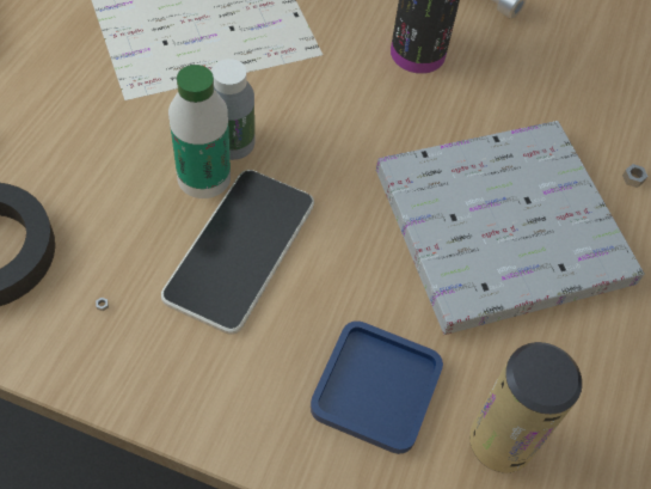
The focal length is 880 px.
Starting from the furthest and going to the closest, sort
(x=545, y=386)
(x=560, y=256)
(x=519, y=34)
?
(x=519, y=34) > (x=560, y=256) > (x=545, y=386)

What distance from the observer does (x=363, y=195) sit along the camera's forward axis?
0.83 metres

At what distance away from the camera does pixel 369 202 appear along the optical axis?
83.1 centimetres

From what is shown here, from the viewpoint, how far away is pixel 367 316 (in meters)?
0.77

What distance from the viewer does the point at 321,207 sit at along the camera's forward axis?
82.5cm

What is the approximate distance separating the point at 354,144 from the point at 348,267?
14.1cm

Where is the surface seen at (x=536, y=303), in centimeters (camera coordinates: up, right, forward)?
(-5.1, 18.3, 76.4)

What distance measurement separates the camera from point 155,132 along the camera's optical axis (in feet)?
2.82

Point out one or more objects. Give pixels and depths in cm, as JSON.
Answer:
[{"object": "bottle", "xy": [200, 134], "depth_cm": 74.3}, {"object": "nut", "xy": [633, 179], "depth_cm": 85.2}, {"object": "tray", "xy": [376, 386], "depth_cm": 73.0}]

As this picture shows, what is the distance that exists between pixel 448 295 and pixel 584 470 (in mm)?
178

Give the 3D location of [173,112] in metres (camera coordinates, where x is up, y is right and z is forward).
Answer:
(0.110, -0.127, 0.743)

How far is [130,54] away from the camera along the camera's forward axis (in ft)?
2.99

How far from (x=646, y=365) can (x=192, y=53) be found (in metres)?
0.54

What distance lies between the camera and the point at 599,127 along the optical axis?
89.9 centimetres

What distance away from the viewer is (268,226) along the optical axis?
2.626 ft

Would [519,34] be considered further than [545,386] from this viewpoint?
Yes

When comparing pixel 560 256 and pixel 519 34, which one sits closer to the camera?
pixel 560 256

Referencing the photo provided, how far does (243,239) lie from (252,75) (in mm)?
204
